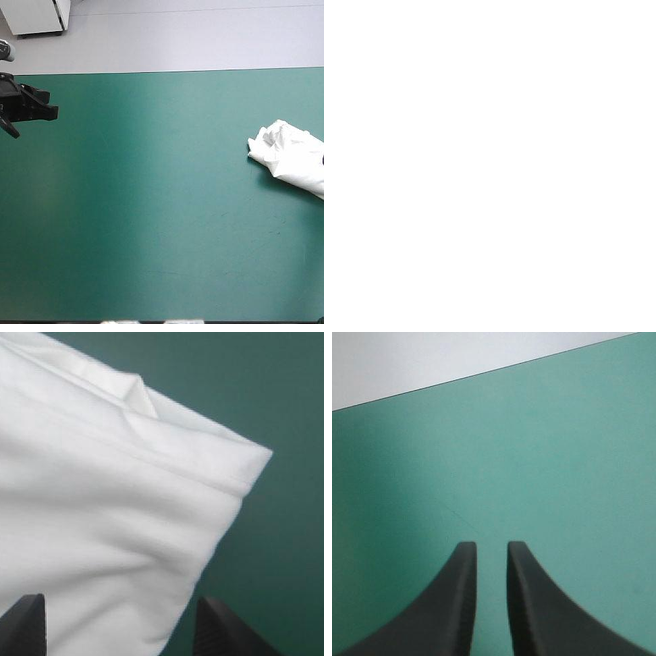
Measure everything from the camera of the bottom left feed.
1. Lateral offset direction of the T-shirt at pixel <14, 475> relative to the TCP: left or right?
left
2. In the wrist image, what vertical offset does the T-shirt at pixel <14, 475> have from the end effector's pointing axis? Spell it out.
two centimetres up
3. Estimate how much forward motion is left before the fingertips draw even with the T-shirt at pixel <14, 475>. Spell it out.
ten centimetres
